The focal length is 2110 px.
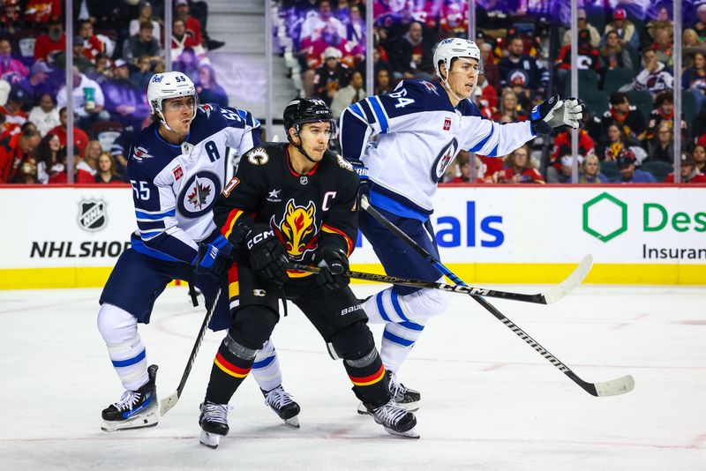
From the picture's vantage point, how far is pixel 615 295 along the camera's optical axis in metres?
15.0

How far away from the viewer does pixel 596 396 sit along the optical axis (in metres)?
7.26

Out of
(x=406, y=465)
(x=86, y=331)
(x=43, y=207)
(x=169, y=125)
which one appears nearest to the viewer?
(x=406, y=465)

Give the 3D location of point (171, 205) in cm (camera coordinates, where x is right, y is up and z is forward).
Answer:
(-59, 10, 691)

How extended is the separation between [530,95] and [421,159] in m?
9.74

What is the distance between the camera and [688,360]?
9312 mm

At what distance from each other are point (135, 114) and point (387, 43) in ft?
7.18

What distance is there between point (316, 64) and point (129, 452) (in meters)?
12.1

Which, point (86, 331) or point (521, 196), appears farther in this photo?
point (521, 196)

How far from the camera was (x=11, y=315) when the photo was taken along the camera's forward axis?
13.0 meters

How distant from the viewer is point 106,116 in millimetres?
17219

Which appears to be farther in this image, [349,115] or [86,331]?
[86,331]

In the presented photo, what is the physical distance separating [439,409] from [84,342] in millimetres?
3798

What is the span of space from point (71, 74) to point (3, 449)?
11279 millimetres

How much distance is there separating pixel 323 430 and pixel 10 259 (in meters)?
9.87

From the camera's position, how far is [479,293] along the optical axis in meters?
6.94

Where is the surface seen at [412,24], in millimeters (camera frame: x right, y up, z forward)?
(509, 1804, 18000)

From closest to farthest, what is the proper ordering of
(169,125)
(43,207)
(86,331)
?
1. (169,125)
2. (86,331)
3. (43,207)

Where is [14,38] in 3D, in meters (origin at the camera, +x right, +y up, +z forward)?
(-2.86, 1.67, 17.83)

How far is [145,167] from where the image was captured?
6.80m

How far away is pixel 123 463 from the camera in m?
5.79

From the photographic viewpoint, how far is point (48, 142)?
1700 cm

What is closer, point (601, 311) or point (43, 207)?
point (601, 311)
